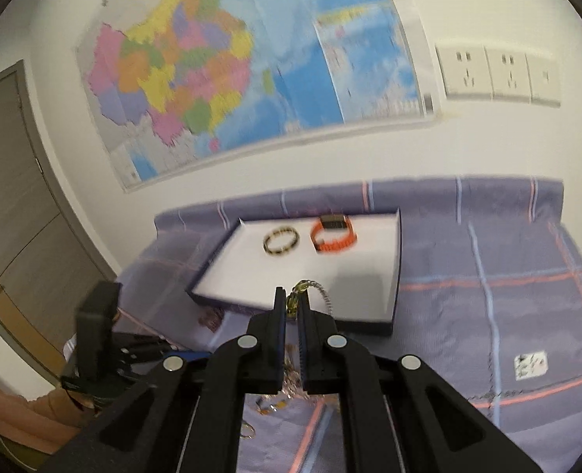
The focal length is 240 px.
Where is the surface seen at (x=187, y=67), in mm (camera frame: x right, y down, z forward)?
(-212, -347, 370)

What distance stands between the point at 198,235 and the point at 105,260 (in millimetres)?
1225

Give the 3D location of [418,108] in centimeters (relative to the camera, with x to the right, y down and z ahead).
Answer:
(20.1, -20.0, 30.0)

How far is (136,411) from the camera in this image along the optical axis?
0.131ft

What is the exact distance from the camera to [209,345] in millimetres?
286

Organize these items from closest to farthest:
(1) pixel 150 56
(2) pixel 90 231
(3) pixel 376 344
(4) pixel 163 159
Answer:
(3) pixel 376 344, (1) pixel 150 56, (4) pixel 163 159, (2) pixel 90 231

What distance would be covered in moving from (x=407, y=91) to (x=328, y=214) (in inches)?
9.51

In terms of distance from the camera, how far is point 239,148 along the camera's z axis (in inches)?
18.36

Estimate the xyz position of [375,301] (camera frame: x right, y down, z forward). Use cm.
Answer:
(10.0, 7.7, 26.3)

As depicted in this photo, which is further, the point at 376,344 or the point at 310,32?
the point at 310,32

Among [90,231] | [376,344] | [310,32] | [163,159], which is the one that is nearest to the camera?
[376,344]

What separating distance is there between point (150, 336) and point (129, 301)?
0.23m

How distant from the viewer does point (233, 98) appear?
1.293 feet

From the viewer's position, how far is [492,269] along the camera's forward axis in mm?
222

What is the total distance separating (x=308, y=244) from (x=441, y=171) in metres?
0.27

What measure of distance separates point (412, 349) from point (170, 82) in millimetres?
635

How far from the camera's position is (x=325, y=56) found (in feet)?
0.98

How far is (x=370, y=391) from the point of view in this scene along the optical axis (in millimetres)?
50

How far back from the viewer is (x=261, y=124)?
16.29 inches

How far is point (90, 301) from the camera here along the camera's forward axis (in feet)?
0.49

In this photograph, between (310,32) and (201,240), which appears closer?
(310,32)

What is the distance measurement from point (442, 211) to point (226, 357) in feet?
1.35

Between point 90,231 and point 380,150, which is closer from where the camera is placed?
point 380,150
